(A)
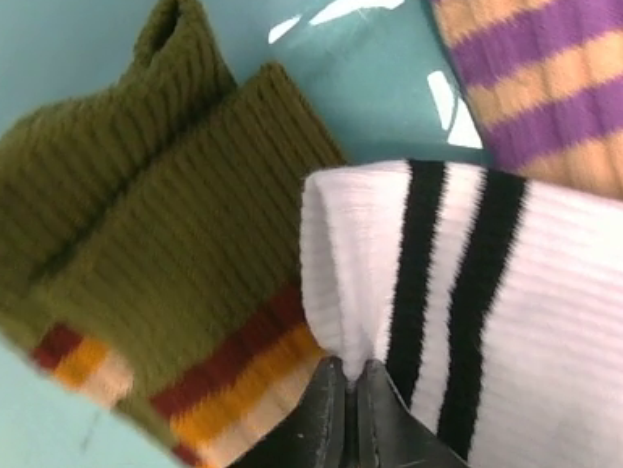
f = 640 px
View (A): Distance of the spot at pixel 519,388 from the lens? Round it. 14 cm
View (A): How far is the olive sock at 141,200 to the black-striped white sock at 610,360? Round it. 11 cm
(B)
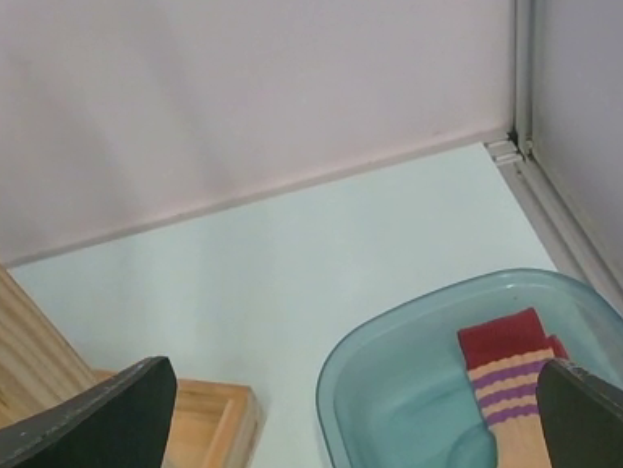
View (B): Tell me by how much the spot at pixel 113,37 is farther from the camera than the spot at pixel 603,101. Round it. 10 cm
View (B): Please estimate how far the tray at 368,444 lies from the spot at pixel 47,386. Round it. 27 cm
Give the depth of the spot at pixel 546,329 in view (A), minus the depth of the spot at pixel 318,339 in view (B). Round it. -49 cm
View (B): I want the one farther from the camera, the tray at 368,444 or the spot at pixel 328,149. the spot at pixel 328,149
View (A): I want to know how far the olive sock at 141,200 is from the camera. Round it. 13 cm
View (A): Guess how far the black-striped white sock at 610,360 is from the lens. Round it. 13 cm
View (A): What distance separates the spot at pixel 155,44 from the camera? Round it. 12 cm
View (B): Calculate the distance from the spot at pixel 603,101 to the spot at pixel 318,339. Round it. 36 cm
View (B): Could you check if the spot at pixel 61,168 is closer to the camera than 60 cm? no
